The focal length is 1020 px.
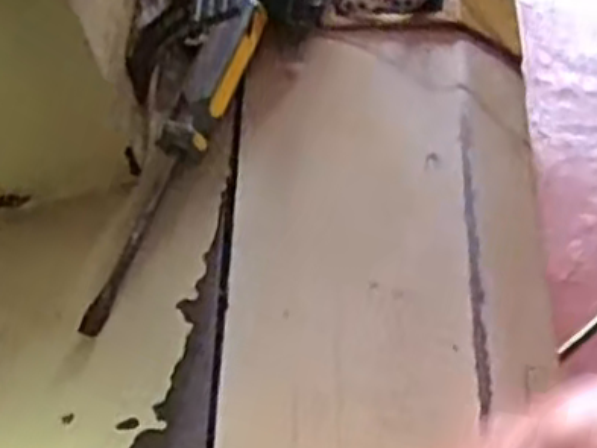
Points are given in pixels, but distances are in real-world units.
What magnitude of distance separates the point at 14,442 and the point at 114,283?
0.221 ft

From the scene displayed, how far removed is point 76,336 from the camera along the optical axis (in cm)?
37.7

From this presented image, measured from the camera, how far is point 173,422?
35.8 centimetres

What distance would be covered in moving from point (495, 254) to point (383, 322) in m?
0.06

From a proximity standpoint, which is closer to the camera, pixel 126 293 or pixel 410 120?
pixel 126 293

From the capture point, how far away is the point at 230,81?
0.44 metres

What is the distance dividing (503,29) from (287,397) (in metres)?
0.22

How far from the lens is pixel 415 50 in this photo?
0.46 metres

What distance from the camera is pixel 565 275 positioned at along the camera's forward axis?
1.30 meters

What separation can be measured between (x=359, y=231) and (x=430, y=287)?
3.9 cm

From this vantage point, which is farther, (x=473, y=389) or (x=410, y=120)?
(x=410, y=120)

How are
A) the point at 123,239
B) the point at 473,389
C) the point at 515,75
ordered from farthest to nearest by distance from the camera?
the point at 515,75 > the point at 123,239 > the point at 473,389

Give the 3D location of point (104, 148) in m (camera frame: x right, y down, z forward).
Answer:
(-0.076, -0.030, 0.411)

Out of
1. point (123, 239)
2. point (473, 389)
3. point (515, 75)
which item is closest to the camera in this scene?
point (473, 389)

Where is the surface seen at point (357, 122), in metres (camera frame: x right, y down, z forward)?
(0.025, -0.043, 0.437)

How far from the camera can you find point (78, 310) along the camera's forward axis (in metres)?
0.38

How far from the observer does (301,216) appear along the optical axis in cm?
40.9

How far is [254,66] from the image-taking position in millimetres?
461

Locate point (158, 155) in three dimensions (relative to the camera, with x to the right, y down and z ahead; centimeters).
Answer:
(-5.6, -2.7, 42.0)

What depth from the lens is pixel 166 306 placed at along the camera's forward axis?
1.272ft

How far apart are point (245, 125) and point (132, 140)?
4.9 cm

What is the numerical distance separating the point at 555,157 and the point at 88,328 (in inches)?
46.29

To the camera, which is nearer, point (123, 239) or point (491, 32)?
point (123, 239)
